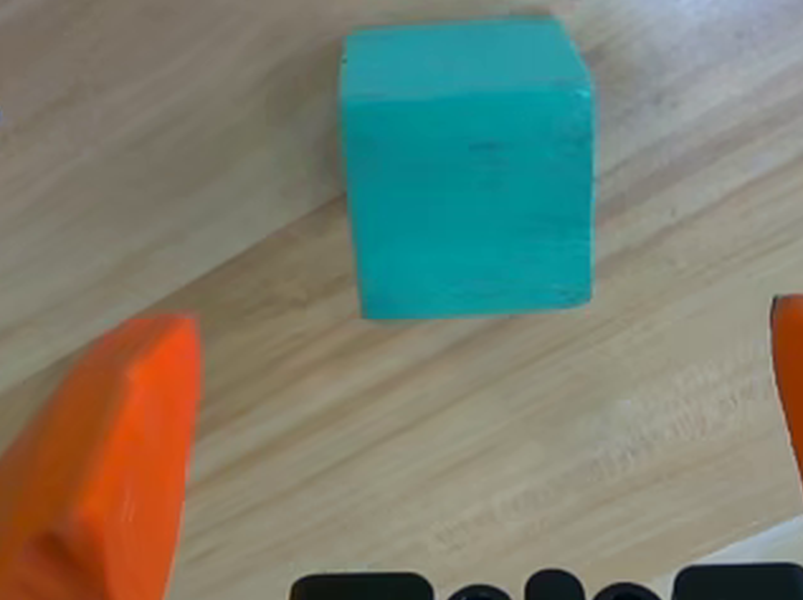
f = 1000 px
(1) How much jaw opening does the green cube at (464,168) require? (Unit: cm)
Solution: Probably around 4.0 cm.
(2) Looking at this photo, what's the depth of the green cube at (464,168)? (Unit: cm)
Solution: I'd estimate 16.0 cm.
